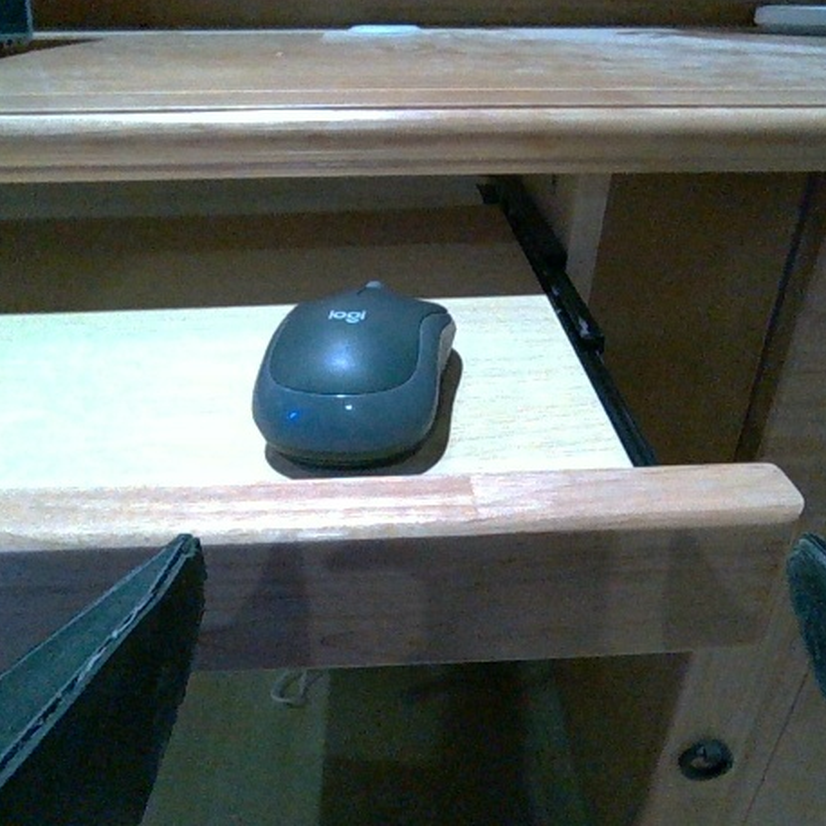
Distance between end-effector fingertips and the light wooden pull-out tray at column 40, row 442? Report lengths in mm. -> The distance separating the light wooden pull-out tray at column 40, row 442 from the fingertips is 191 mm.
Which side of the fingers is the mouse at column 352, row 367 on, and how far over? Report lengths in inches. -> The lateral shift required before the jaws line up with the mouse at column 352, row 367 is 1.3 in left.
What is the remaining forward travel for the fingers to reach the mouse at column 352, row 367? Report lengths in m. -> Measured along the approach axis, the fingertips are short of the mouse at column 352, row 367 by 0.120 m.
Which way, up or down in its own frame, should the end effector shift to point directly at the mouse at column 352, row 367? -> In the gripper's own frame, the vertical direction toward the mouse at column 352, row 367 is down.
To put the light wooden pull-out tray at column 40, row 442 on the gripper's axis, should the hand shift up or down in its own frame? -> In the end effector's frame, the vertical direction toward the light wooden pull-out tray at column 40, row 442 is down.
